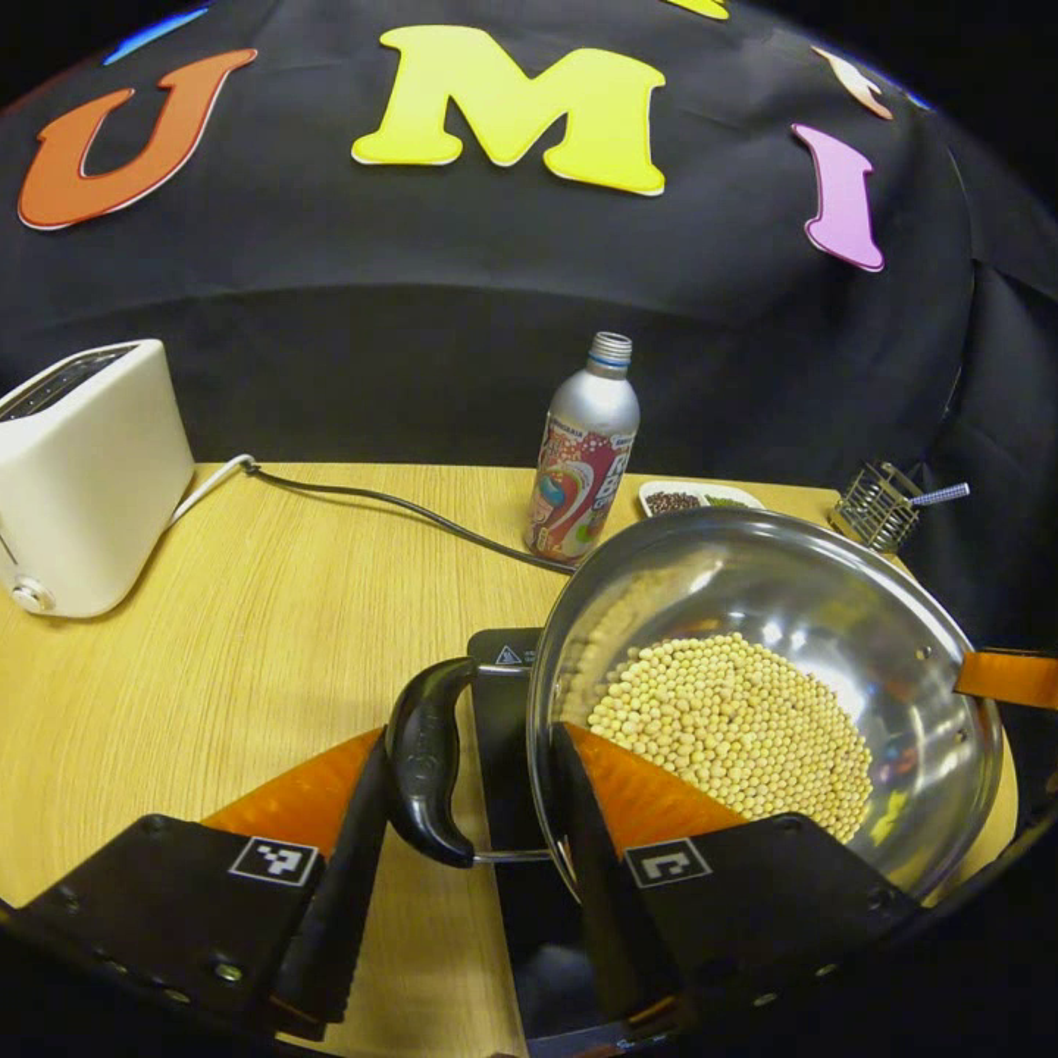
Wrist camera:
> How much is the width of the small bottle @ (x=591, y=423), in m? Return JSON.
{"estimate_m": 0.056}
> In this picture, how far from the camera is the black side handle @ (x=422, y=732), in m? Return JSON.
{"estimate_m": 0.126}
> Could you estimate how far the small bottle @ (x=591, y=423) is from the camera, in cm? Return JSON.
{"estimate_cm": 27.0}
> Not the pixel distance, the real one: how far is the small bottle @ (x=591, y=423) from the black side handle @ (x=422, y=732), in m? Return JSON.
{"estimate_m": 0.218}
